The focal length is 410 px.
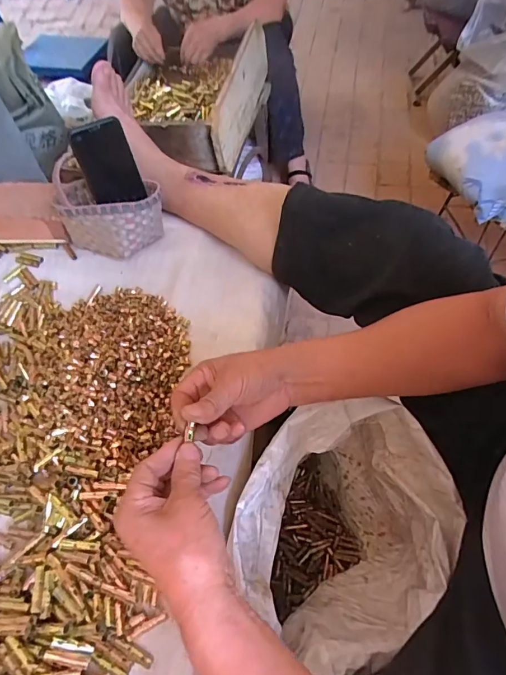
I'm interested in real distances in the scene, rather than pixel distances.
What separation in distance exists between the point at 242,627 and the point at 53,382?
1.184 feet

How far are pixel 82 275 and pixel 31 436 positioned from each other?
26.5cm

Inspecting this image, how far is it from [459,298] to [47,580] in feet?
1.649

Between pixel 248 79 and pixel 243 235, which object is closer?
pixel 243 235

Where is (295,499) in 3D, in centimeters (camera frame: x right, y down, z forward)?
(8.2, 31.0, 79.5)

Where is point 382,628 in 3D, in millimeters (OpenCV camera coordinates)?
(139, 313, 447)

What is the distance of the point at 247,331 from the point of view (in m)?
0.554

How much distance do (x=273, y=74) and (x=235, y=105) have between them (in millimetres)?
329

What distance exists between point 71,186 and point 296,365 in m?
0.483

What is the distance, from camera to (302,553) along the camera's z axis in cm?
71.9

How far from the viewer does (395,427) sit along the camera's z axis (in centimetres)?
52.2

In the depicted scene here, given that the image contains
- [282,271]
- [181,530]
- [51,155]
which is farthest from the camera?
[51,155]

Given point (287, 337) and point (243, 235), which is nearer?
point (243, 235)

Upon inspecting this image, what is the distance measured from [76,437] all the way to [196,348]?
0.178 meters

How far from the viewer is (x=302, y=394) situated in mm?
438

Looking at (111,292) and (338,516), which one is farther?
(338,516)

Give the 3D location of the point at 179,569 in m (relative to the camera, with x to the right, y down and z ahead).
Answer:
(-0.052, 0.165, 0.297)

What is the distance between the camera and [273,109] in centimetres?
125.7

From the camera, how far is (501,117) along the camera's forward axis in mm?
1198

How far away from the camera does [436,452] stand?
482 millimetres

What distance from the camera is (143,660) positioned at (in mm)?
376

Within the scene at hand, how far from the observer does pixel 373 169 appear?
162.9 centimetres

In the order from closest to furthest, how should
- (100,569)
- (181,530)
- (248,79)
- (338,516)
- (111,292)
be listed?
(181,530), (100,569), (111,292), (338,516), (248,79)
